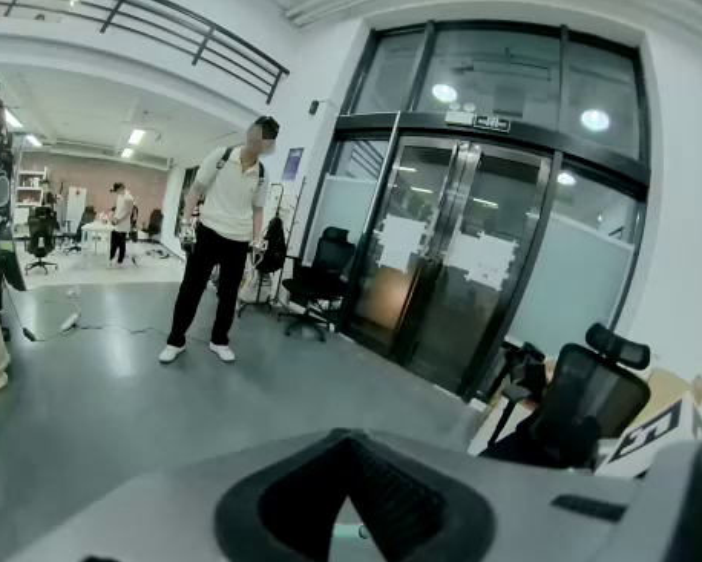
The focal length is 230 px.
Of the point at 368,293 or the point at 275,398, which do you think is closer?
the point at 275,398

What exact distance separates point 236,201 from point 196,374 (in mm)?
1142

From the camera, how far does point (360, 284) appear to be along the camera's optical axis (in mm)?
2762

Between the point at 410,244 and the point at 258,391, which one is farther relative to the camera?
the point at 410,244

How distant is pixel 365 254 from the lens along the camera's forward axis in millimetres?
2734

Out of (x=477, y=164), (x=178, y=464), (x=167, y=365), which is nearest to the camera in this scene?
(x=178, y=464)

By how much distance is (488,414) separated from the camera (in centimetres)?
165.9

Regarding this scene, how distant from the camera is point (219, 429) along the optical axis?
934 mm

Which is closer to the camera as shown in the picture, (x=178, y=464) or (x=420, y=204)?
(x=178, y=464)

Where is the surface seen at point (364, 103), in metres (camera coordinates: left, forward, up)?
(-0.172, 2.834, 2.440)

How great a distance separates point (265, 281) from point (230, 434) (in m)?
1.84

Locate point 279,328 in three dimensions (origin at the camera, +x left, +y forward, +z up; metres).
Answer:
(0.764, 2.364, -0.496)

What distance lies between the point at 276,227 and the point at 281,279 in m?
0.67

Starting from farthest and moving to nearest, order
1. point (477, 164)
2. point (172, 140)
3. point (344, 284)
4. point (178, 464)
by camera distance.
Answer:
point (172, 140)
point (344, 284)
point (477, 164)
point (178, 464)

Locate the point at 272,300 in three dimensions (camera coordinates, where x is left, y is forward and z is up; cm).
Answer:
(97.5, 276.4, -23.2)

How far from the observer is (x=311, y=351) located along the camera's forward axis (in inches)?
83.06

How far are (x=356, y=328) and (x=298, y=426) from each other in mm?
1679

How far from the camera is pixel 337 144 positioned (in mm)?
3041

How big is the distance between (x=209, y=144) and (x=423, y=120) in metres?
4.04

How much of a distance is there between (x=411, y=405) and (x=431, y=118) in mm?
2882

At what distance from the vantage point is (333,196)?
302.5cm

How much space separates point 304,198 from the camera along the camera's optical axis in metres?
2.92

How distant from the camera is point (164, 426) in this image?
0.81 metres
